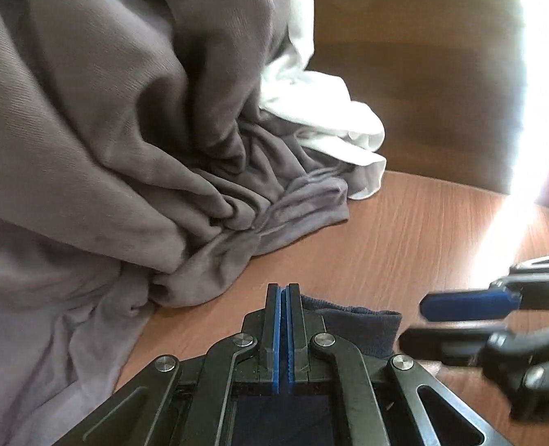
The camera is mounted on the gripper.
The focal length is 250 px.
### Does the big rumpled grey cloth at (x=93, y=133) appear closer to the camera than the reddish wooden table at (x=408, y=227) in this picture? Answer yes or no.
Yes

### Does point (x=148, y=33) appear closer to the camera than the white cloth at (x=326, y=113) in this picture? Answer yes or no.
Yes

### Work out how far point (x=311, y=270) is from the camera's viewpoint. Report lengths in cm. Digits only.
24

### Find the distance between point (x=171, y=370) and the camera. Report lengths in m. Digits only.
0.06

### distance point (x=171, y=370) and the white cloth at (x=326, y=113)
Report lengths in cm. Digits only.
25

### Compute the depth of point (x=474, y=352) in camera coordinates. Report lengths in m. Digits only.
0.07

